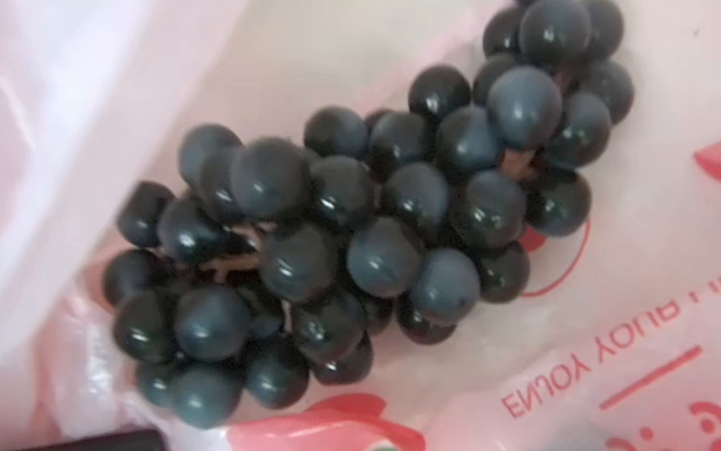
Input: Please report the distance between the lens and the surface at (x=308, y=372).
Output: 0.15 metres.
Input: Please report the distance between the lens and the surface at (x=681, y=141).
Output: 0.16 metres.
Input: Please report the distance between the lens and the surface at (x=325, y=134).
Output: 0.15 metres.
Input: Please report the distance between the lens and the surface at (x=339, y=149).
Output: 0.15 metres.
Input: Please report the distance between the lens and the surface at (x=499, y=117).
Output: 0.14 metres.
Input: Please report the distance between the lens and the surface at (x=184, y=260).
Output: 0.14 metres.
